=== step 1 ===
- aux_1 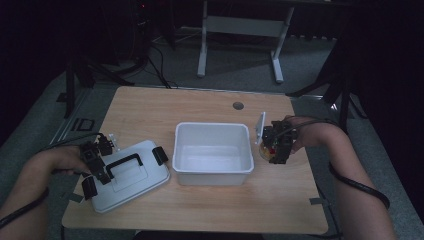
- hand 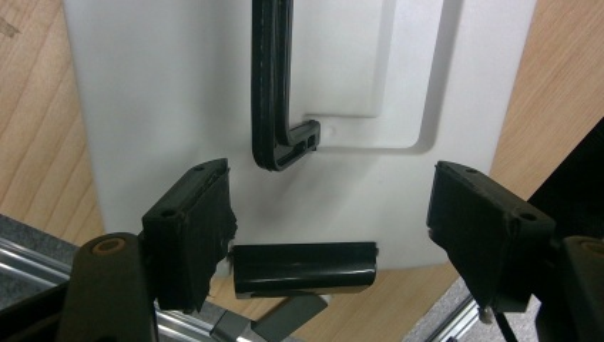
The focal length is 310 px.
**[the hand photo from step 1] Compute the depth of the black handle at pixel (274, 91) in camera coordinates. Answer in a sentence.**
The black handle at pixel (274, 91) sits 81 millimeters from the camera.

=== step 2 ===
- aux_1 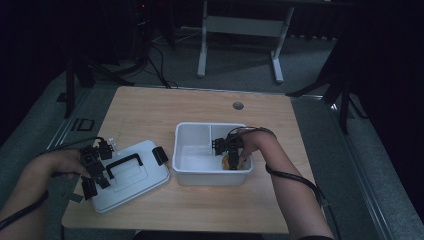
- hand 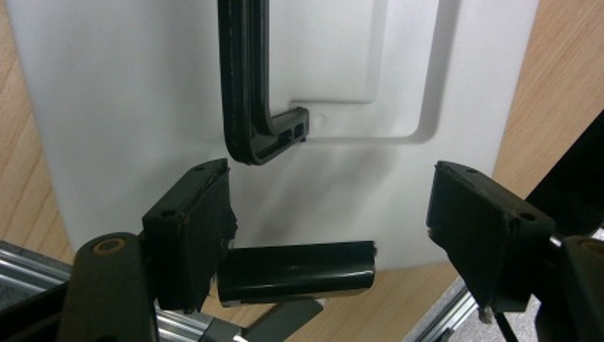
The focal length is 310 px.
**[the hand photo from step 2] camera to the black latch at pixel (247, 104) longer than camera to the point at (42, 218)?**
nope

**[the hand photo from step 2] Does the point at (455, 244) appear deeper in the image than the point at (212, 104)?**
nope

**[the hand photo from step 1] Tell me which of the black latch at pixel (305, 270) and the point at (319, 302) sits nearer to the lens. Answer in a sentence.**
Of the black latch at pixel (305, 270) and the point at (319, 302), nearest the camera position is the black latch at pixel (305, 270).

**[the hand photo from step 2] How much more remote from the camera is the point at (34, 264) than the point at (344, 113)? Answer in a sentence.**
The camera's distance to the point at (34, 264) is greater than its distance to the point at (344, 113) by 25 millimeters.

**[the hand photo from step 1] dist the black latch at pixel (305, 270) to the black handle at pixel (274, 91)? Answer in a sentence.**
As the crow flies, the black latch at pixel (305, 270) to the black handle at pixel (274, 91) is 91 millimeters.

